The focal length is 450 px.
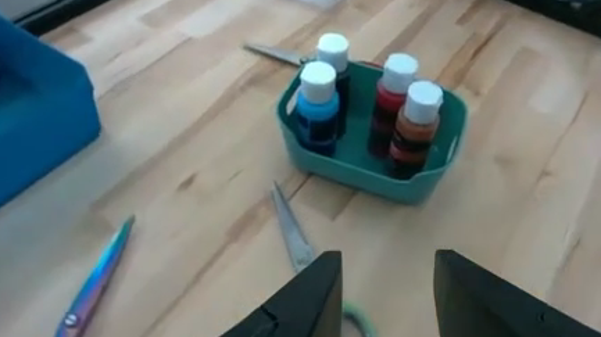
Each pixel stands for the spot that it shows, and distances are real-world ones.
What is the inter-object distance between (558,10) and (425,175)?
39.6 centimetres

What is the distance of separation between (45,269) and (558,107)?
1.678ft

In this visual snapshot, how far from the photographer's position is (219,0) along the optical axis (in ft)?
1.939

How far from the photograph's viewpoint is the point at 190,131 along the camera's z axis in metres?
0.449

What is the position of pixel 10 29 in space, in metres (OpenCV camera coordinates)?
(-0.265, -0.127, 0.448)

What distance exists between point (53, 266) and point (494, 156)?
395 millimetres

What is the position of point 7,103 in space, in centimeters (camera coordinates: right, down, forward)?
(-28.2, -6.2, 46.9)

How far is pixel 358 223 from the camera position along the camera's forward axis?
380 millimetres

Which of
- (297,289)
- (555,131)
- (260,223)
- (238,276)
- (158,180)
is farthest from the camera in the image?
(555,131)

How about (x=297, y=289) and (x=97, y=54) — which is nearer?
(x=297, y=289)

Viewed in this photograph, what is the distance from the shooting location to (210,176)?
16.31 inches

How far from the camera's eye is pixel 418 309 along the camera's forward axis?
330mm

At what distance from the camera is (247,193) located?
402 millimetres

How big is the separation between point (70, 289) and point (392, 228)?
0.832 ft

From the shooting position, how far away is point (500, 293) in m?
0.076

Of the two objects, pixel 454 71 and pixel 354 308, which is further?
pixel 454 71

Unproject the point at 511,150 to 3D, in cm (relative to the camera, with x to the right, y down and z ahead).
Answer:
(21.1, -1.8, 43.0)

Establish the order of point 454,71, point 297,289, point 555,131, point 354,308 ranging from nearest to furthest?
1. point 297,289
2. point 354,308
3. point 555,131
4. point 454,71

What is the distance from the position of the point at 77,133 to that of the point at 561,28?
57.9 cm

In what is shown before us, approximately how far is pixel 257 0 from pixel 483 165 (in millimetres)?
358

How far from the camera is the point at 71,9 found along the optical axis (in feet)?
1.830

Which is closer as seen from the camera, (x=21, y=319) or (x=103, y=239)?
(x=21, y=319)

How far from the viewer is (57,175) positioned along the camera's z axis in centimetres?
41.7
